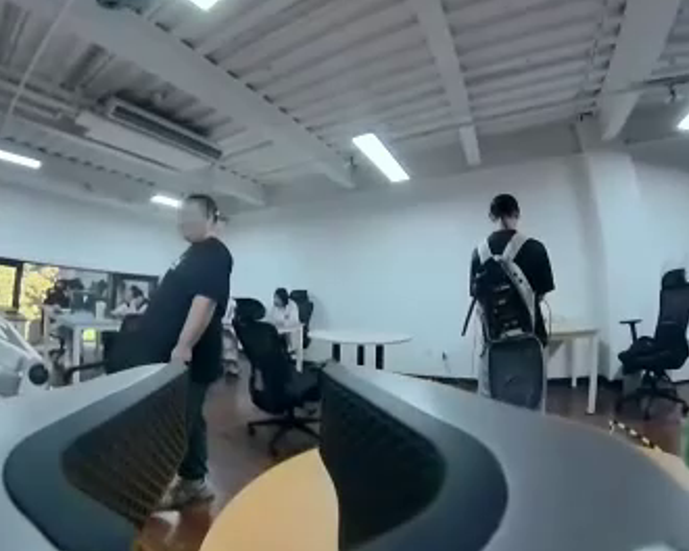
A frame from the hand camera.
**camera to pixel [222, 134] distance pls
Report lengths in m. Digits only.**
3.33

**Find the depth of pixel [343, 72]. Report lengths in m. Digits only.**
2.44

**camera to pixel [358, 113] distance pls
Report lengths in m. Digits only.**
3.17

**Depth check: which is nearer the camera, pixel [284, 128] or pixel [234, 485]?**
pixel [234, 485]

**ok so pixel [28, 34] and pixel [368, 188], which one is further away from the camera in this shot**
pixel [368, 188]

**How much is the distance from pixel [368, 188] to pixel [234, 485] (m)? Digits only.**
4.01

